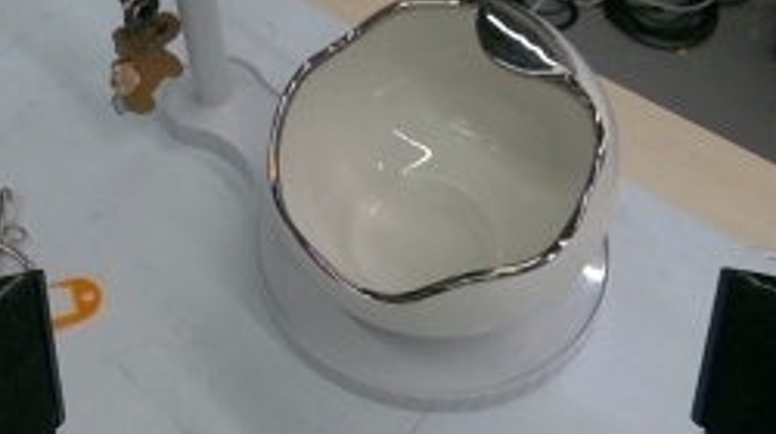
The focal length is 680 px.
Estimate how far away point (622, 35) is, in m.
1.322
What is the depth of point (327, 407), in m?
0.293
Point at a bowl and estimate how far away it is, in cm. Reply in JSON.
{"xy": [442, 153], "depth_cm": 31.6}
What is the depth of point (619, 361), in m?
0.299
